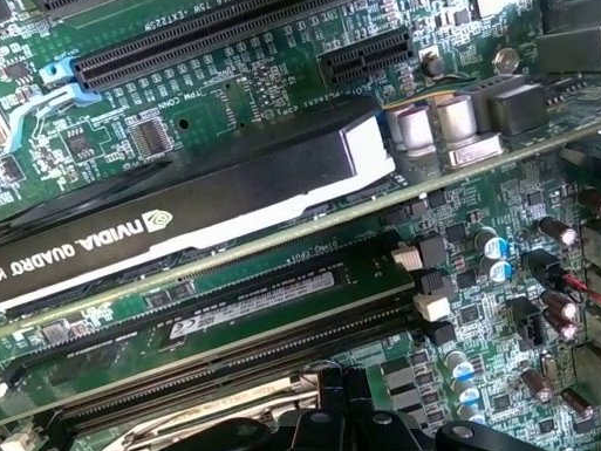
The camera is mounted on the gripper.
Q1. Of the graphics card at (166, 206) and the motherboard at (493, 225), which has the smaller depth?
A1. The graphics card.

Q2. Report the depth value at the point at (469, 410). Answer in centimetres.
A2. 17.7 centimetres.

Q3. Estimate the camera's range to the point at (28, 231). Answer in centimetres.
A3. 7.7 centimetres.

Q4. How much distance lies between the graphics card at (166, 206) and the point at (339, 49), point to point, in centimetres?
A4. 7.8 centimetres.

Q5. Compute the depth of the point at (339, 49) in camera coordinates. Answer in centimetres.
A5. 12.9 centimetres.

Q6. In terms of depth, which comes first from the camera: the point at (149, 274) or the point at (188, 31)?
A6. The point at (149, 274).

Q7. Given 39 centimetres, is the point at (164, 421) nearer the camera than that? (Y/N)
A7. Y.

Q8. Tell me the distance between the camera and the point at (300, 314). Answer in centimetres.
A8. 12.9 centimetres.

